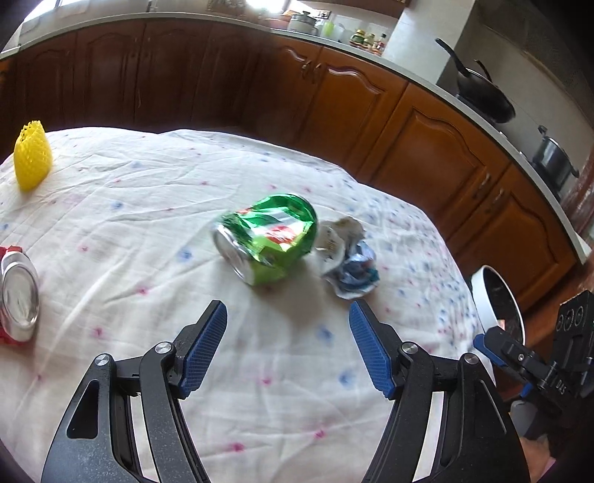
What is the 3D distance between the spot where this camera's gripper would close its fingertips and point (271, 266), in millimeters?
40

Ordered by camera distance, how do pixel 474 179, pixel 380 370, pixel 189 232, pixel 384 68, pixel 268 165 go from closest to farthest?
1. pixel 380 370
2. pixel 189 232
3. pixel 268 165
4. pixel 474 179
5. pixel 384 68

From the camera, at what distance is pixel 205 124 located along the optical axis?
1223 millimetres

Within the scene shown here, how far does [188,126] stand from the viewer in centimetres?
115.5

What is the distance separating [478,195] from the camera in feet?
1.81

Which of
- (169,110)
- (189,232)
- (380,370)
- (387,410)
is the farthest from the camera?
(169,110)

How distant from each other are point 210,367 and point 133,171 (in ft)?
0.77

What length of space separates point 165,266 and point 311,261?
136 mm

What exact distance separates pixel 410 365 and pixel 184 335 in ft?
0.29

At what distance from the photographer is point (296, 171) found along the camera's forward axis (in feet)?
1.07

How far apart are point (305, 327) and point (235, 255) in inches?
3.16

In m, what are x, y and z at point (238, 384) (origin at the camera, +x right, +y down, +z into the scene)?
(-0.032, 0.095, 0.132)

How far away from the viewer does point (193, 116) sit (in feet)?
3.70

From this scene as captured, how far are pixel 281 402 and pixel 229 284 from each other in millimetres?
100

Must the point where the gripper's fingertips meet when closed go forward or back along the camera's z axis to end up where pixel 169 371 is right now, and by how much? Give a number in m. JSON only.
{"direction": "back", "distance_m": 0.066}

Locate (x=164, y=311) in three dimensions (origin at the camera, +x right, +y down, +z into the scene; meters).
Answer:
(-0.089, 0.049, 0.147)

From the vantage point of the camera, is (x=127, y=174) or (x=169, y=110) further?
(x=169, y=110)

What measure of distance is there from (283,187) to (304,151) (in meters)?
0.88

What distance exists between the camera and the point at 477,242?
60.0 cm

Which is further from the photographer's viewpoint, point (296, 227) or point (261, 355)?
point (296, 227)

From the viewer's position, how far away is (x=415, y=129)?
649mm

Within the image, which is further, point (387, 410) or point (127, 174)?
point (127, 174)

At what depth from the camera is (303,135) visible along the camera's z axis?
3.413 ft

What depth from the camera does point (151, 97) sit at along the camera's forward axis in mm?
867

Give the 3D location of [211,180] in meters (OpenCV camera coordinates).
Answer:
(-0.087, -0.076, 0.255)

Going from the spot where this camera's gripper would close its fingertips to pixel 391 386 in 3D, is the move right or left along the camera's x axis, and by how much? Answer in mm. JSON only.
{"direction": "right", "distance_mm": 36}

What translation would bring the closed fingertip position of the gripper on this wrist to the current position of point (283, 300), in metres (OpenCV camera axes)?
(-0.001, 0.011, 0.056)
